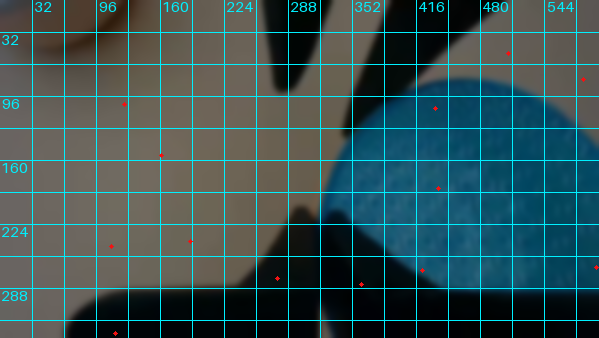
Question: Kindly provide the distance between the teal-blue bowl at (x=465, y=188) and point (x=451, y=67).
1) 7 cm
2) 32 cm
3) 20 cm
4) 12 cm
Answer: 3

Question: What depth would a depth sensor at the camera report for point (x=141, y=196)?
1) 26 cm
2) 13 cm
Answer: 1

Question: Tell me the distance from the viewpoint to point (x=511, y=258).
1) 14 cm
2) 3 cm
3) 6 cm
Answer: 1

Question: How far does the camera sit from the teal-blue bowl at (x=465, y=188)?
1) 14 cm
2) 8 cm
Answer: 1

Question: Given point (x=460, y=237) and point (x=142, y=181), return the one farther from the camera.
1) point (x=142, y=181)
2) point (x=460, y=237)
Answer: 1

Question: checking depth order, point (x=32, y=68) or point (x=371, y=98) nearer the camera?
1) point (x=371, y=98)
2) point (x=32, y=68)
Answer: 1

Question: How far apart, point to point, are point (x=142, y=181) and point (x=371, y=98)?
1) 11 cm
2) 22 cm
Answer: 2

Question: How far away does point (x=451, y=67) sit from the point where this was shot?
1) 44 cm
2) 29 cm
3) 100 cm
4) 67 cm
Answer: 2

